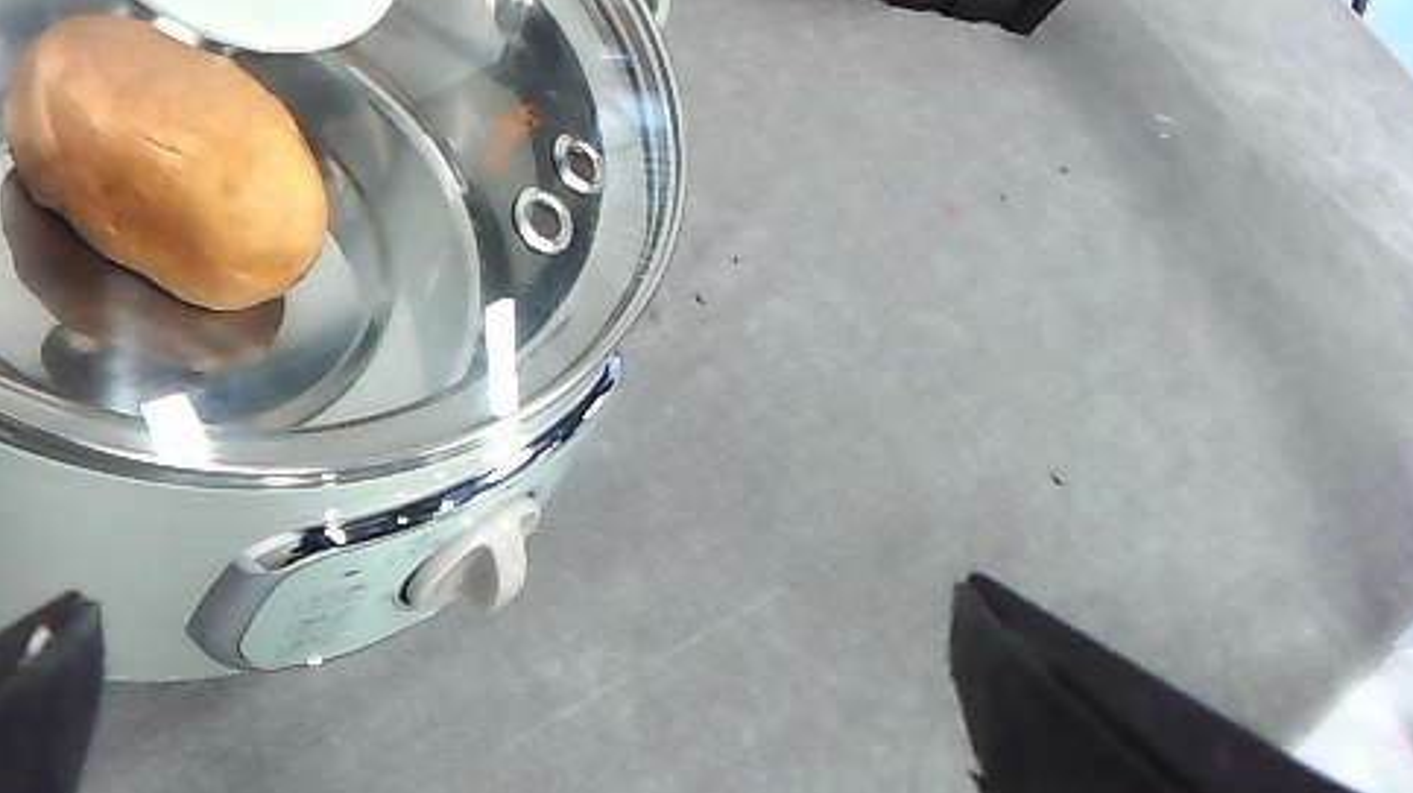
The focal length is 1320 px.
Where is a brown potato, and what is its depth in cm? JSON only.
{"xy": [174, 162], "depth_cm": 33.9}
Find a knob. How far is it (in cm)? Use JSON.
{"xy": [481, 566], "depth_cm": 31.6}
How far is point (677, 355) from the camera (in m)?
0.51
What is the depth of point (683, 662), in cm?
43.4
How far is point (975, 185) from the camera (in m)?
0.64
